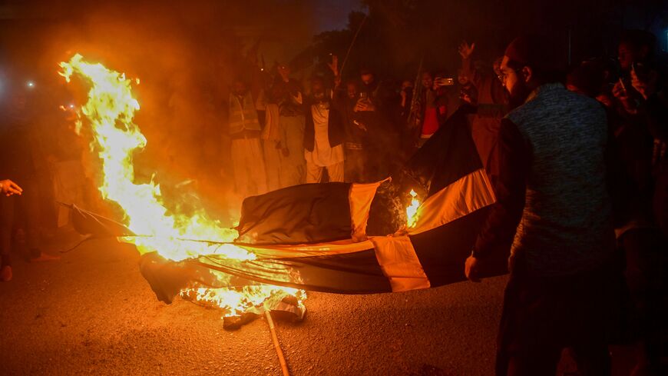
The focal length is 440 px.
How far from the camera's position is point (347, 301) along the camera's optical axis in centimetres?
453

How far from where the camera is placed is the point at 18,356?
3.88m

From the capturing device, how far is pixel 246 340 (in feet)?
12.7

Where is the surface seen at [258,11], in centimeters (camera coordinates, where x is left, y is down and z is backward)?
(212, -494, -1219)

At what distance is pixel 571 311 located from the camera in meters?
2.29

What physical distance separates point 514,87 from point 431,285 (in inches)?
80.6

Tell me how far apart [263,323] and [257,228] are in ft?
3.26

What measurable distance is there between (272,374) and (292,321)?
2.34ft

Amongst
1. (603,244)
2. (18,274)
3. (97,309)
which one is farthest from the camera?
(18,274)

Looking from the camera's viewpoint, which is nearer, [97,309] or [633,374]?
[633,374]

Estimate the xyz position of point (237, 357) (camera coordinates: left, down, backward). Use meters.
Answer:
(0.80, 1.42, -3.63)

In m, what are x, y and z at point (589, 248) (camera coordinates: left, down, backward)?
(-1.33, 0.31, -2.26)

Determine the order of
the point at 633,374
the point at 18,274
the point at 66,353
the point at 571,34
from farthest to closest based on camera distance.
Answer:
1. the point at 571,34
2. the point at 18,274
3. the point at 66,353
4. the point at 633,374

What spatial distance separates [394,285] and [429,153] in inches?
53.0

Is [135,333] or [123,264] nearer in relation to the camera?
[135,333]

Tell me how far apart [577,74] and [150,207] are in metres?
4.18

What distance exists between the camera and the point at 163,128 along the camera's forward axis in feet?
31.9

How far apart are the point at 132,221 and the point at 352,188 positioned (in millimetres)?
2358

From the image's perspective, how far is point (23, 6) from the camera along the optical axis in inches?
404

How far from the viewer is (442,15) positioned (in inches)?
506

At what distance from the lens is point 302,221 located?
464 cm

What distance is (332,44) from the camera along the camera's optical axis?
19844 mm
